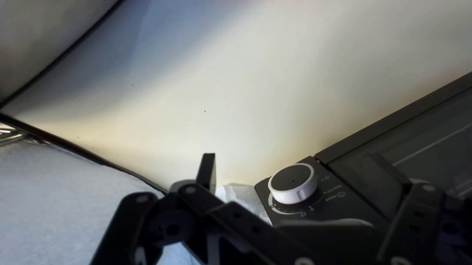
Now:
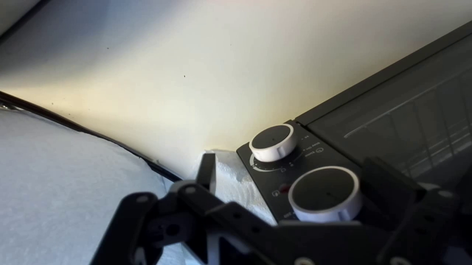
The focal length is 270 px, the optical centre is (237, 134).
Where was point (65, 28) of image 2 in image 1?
[94, 67]
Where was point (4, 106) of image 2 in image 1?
[34, 140]
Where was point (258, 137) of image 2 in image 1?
[278, 177]
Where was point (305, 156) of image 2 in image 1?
[326, 200]
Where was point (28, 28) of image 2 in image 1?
[60, 68]
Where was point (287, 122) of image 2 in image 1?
[306, 159]
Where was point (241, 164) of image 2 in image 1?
[258, 201]
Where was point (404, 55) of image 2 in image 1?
[429, 92]
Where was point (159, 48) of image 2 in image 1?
[181, 85]
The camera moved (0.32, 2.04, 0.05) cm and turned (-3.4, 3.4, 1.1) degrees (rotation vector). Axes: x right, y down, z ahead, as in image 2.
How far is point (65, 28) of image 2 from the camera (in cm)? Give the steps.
In image 1: (94, 67)
Lens distortion: small
Corrected for the turn = (94, 67) rotated by (3.4, -3.4, -1.1) degrees = (69, 50)
Shift in y = 50 − 28 = 22 px
Pixels from centre = 50 − 134 = -84 px
Depth = (focal length × move down − pixels from centre × move ahead) / shift = (270 × 2.04 − (-84) × 0.05) / 22 = (550.8 − (-4.2)) / 22 = 555 / 22 = 25.2 cm
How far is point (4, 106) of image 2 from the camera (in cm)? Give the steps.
In image 1: (34, 140)
Lens distortion: small
Corrected for the turn = (34, 140) rotated by (3.4, -3.4, -1.1) degrees = (8, 128)
Shift in y = 128 − 106 = 22 px
Pixels from centre = 128 − 134 = -6 px
Depth = (focal length × move down − pixels from centre × move ahead) / shift = (270 × 2.04 − (-6) × 0.05) / 22 = (550.8 − (-0.3)) / 22 = 551.1 / 22 = 25.1 cm
